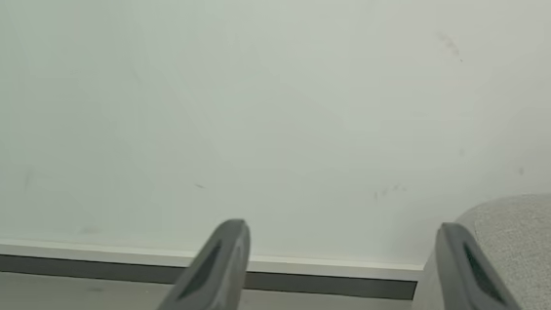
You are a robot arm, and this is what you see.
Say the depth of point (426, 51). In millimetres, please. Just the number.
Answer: 619
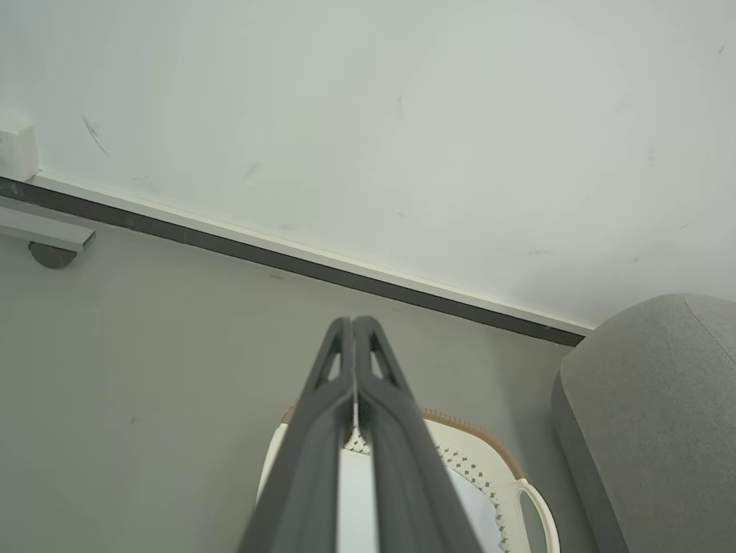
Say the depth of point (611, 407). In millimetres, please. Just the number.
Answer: 567
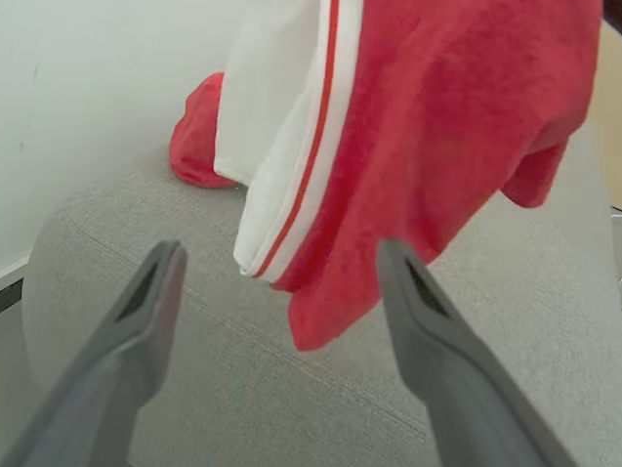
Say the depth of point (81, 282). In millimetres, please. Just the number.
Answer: 407
